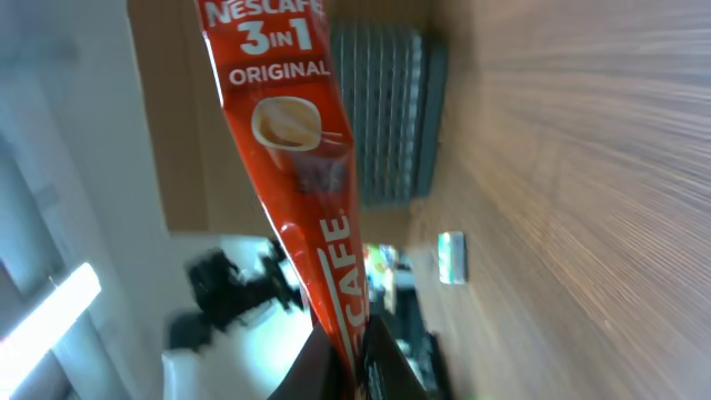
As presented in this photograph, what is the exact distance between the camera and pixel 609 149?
223mm

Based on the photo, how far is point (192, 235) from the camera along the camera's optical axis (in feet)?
3.705

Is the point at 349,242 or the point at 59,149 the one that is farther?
the point at 59,149

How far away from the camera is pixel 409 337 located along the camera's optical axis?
278.7 centimetres

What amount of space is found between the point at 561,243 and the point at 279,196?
0.266 m

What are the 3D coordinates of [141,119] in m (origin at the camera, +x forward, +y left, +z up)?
(2.426, 1.427, 0.542)

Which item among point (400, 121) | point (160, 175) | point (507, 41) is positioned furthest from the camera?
point (160, 175)

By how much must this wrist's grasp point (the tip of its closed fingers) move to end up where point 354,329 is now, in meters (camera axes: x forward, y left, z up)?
(-0.017, -0.001, 0.007)

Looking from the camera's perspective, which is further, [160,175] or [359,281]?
[160,175]

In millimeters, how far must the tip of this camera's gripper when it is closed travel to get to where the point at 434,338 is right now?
674

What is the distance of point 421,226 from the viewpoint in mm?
861

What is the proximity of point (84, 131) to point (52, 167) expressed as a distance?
30.5cm

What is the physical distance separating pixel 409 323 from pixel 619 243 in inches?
107.16

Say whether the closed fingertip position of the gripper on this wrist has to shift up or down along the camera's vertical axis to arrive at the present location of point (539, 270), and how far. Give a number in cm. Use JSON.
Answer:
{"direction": "down", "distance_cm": 2.7}

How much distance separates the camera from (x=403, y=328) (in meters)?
2.790

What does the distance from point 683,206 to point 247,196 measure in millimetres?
1022

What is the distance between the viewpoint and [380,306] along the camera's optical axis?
2.652m

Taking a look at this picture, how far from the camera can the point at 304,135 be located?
0.276ft

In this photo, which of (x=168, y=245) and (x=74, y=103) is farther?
(x=168, y=245)

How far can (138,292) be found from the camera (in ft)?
9.788

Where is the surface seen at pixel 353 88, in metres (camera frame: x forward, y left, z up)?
(0.646, -0.003, 0.199)

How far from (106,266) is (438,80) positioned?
10.308 feet

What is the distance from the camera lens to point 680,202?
17.5 cm

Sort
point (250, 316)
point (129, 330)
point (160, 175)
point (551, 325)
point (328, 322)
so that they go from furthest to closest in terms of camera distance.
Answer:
point (129, 330) > point (160, 175) > point (250, 316) > point (551, 325) > point (328, 322)

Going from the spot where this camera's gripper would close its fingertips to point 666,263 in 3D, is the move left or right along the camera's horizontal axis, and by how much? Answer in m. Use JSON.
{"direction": "right", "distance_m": 0.161}

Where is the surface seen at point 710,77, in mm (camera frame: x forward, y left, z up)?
(160, -160, 55)

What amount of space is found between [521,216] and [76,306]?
2609 mm
